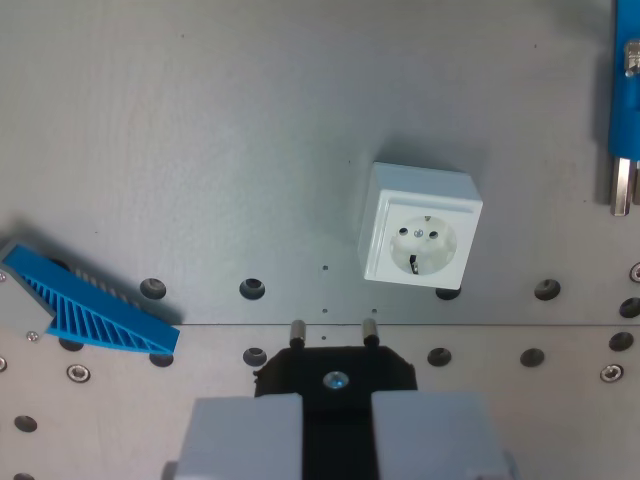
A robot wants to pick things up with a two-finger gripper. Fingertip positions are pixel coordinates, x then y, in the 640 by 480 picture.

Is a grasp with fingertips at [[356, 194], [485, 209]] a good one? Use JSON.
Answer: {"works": true}

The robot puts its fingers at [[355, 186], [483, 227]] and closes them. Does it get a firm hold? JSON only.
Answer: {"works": true}

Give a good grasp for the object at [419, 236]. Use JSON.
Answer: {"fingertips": [[350, 213], [482, 230]]}

